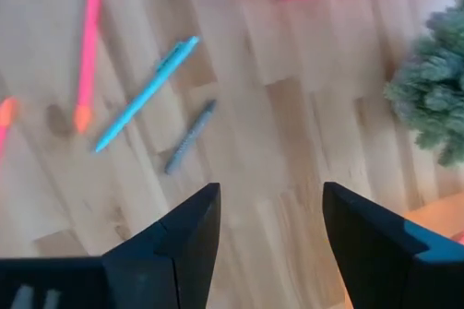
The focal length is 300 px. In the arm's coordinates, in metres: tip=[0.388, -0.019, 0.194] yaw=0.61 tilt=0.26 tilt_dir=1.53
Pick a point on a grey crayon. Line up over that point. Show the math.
Grey crayon: at (206, 115)
Spot straight below the gripper: (227, 130)
Error right in the picture ≈ -0.021 m
Error up in the picture ≈ 0.015 m
Picture right, in the arm's axes = (cos(yaw), sin(yaw)) = (cos(0.61), sin(0.61)) = (0.820, 0.573)
Picture up, in the arm's axes = (-sin(yaw), cos(yaw)) = (-0.573, 0.820)
Move = error right × picture right + error up × picture up = -0.021 × (0.820, 0.573) + 0.015 × (-0.573, 0.820) = (-0.026, 0.000) m
Goal = tip + move = (0.388, -0.019) + (-0.026, 0.000) = (0.362, -0.019) m
Distance to move = √((-0.026)² + 0.000²) = 0.026 m
Already lined up (within 0.02 m)? 0.026 ≥ 0.02, so no
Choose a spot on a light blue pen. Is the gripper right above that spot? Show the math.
Light blue pen: at (184, 47)
Spot straight below the gripper: (227, 130)
Error right in the picture ≈ -0.041 m
Error up in the picture ≈ 0.080 m
Picture right, in the arm's axes = (cos(yaw), sin(yaw)) = (cos(0.61), sin(0.61)) = (0.820, 0.573)
Picture up, in the arm's axes = (-sin(yaw), cos(yaw)) = (-0.573, 0.820)
Move = error right × picture right + error up × picture up = -0.041 × (0.820, 0.573) + 0.080 × (-0.573, 0.820) = (-0.079, 0.042) m
Goal = tip + move = (0.388, -0.019) + (-0.079, 0.042) = (0.309, 0.023) m
Distance to move = √((-0.079)² + 0.042²) = 0.089 m
Lined up (within 0.02 m)? 0.089 ≥ 0.02, so no
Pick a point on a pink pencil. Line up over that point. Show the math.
Pink pencil: at (5, 111)
Spot straight below the gripper: (227, 130)
Error right in the picture ≈ -0.197 m
Error up in the picture ≈ 0.020 m
Picture right, in the arm's axes = (cos(yaw), sin(yaw)) = (cos(0.61), sin(0.61)) = (0.820, 0.573)
Picture up, in the arm's axes = (-sin(yaw), cos(yaw)) = (-0.573, 0.820)
Move = error right × picture right + error up × picture up = -0.197 × (0.820, 0.573) + 0.020 × (-0.573, 0.820) = (-0.173, -0.096) m
Goal = tip + move = (0.388, -0.019) + (-0.173, -0.096) = (0.215, -0.115) m
Distance to move = √((-0.173)² + (-0.096)²) = 0.198 m
Already lined up (within 0.02 m)? 0.198 ≥ 0.02, so no
